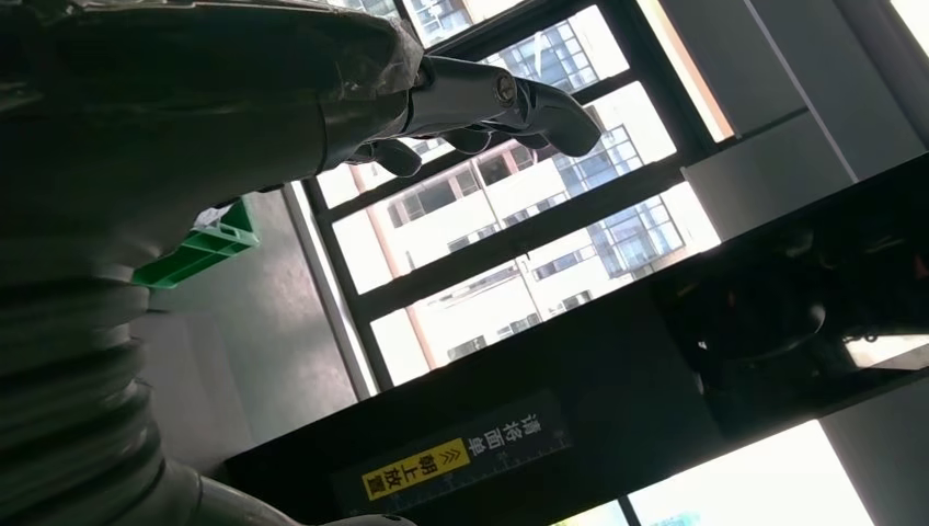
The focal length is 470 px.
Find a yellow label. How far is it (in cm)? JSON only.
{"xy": [446, 457], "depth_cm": 34.9}
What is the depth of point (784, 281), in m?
0.33
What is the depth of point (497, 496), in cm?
33.8
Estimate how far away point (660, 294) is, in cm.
33.8
